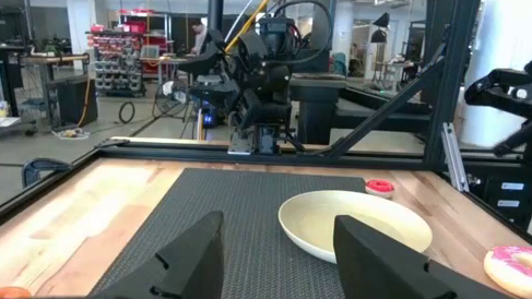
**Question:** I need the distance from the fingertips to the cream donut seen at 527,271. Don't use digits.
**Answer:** thirty-eight centimetres

